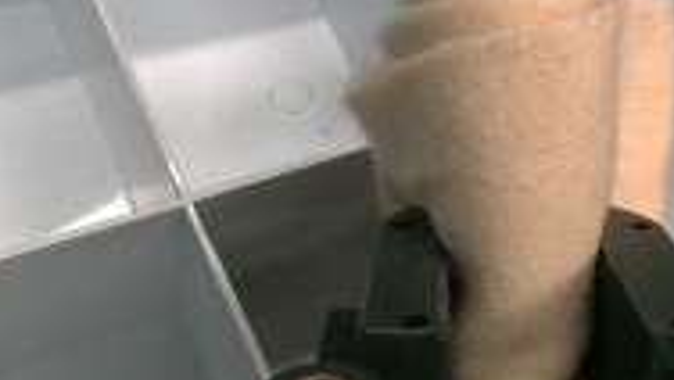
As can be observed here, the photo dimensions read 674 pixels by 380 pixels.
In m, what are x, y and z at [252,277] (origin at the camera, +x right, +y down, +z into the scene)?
(-0.017, 0.019, 0.168)

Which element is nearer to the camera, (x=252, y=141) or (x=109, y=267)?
(x=109, y=267)

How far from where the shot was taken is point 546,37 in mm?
73

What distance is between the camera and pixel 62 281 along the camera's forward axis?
126mm

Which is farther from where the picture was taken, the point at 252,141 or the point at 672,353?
the point at 252,141

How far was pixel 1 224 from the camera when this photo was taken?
167 mm

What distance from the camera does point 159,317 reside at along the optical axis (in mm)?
164

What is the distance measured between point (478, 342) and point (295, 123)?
11.4 centimetres

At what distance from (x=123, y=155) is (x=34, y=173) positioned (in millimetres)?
25

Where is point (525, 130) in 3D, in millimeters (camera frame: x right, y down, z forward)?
(19, -6, 75)

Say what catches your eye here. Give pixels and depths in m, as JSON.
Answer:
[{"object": "rolled beige cloth", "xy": [521, 102], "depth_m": 0.074}]

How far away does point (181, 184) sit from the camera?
0.119m

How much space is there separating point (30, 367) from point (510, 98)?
0.390 ft

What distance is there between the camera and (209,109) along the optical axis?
18.8 cm

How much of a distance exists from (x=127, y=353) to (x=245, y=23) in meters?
0.086

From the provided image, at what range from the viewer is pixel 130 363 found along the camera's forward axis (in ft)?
0.525

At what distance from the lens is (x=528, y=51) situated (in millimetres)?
73

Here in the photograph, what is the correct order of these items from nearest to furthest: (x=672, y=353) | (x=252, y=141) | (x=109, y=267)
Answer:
1. (x=672, y=353)
2. (x=109, y=267)
3. (x=252, y=141)
